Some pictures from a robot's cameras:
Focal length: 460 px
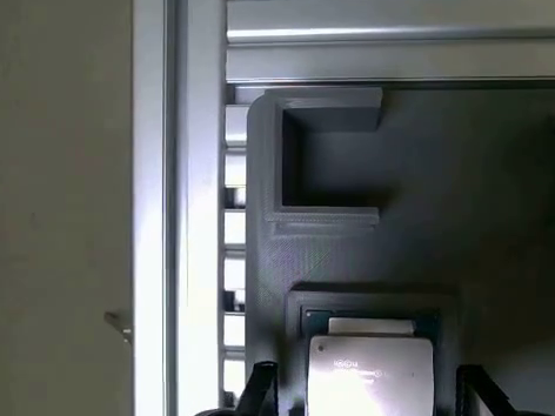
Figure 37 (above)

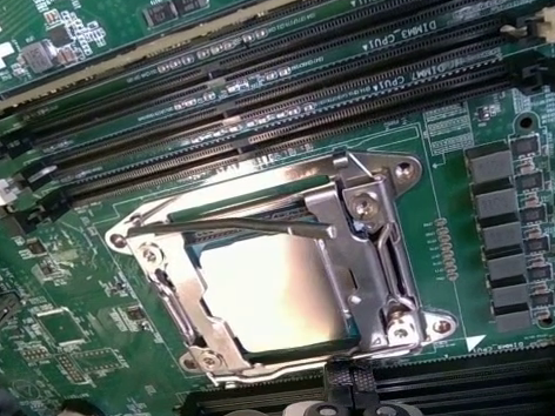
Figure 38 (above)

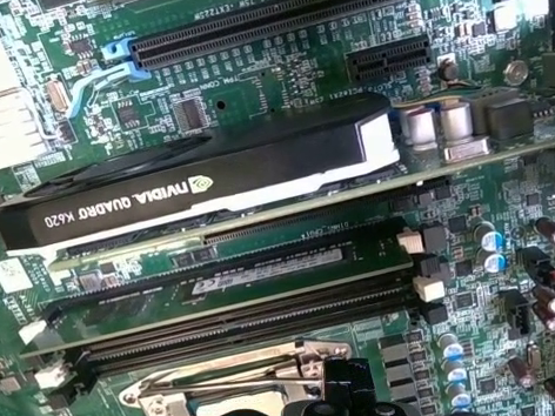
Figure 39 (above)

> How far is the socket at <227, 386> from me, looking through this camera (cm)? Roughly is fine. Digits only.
19
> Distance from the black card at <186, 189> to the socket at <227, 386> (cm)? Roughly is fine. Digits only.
12
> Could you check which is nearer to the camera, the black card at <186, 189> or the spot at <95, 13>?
black card at <186, 189>
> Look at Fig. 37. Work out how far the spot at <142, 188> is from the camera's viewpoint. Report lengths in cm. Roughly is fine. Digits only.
18
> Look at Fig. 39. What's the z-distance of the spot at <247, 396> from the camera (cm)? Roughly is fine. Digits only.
19
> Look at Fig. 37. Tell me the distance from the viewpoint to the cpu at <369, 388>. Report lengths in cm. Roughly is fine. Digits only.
15
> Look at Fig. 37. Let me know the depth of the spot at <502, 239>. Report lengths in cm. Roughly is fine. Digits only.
15
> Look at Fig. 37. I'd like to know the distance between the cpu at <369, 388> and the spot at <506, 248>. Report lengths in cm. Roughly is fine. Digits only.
7
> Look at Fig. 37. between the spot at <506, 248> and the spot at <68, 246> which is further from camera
spot at <68, 246>
